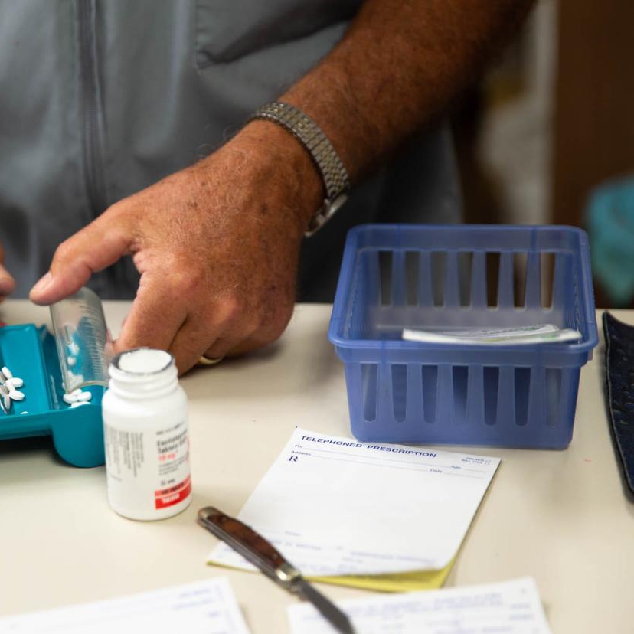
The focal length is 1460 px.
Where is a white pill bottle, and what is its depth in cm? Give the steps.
Location: (146, 437)
Edge pixels: (141, 348), (150, 519)
Apparent size = √((150 − 141)² + (519 − 348)²) = 171 px
Physical size ≈ 7.4 cm
Distance from the camera = focal length × physical size ÷ apparent size = 1460 × 7.4 ÷ 171 = 63.2 cm
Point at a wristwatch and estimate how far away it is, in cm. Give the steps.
Location: (318, 154)
Edge pixels: (280, 102), (338, 207)
Apparent size = √((338 − 280)² + (207 − 102)²) = 120 px
Physical size ≈ 6.6 cm
Distance from the camera = focal length × physical size ÷ apparent size = 1460 × 6.6 ÷ 120 = 80.3 cm
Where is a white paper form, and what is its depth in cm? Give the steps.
Location: (363, 504)
Edge pixels: (240, 516), (483, 493)
Apparent size = √((483 − 240)² + (516 − 493)²) = 244 px
Physical size ≈ 10.9 cm
Distance from the camera = focal length × physical size ÷ apparent size = 1460 × 10.9 ÷ 244 = 65.2 cm
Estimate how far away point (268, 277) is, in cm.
75.7
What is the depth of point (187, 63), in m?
0.86
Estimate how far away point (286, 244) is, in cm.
77.1
